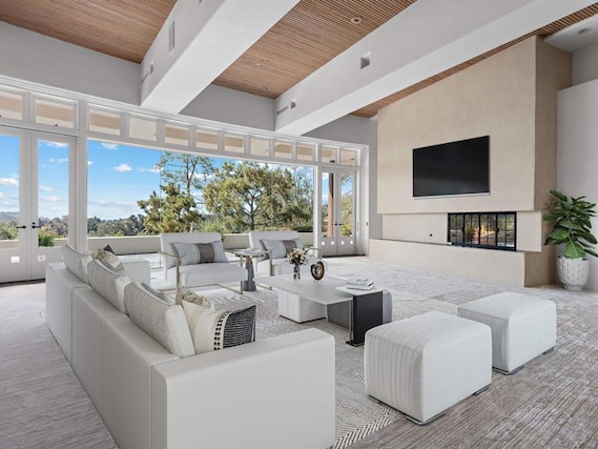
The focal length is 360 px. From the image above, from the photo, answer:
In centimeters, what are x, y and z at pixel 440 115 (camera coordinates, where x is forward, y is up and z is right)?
(747, 225, 291)

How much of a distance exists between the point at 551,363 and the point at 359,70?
465 centimetres

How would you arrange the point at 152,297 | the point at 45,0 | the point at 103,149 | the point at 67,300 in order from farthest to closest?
1. the point at 103,149
2. the point at 45,0
3. the point at 67,300
4. the point at 152,297

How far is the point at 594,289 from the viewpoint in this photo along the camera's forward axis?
5.76 m

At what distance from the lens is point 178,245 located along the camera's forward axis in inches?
195

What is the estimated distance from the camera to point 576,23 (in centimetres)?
547

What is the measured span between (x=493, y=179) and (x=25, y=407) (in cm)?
701

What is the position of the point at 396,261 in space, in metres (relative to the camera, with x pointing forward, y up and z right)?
(8.36, -0.85, 2.25)

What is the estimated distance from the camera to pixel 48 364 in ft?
8.74

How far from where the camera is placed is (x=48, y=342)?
3114 mm

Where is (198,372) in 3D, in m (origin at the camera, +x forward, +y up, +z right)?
(1.30, -0.54, -0.37)

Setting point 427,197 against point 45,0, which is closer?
point 45,0

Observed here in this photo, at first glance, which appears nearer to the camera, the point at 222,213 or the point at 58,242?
the point at 58,242

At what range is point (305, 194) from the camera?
12045 millimetres

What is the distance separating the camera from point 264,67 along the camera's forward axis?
665 centimetres

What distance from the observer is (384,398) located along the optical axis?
2.19 meters

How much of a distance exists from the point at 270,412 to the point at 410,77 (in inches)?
202

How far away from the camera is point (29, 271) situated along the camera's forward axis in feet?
19.0

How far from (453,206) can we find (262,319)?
5074 millimetres

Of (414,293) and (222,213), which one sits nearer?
(414,293)

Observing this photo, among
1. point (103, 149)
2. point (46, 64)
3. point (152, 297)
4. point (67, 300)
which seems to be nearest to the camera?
point (152, 297)

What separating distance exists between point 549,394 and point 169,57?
18.1 feet

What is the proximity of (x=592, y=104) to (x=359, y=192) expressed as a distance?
5492 millimetres
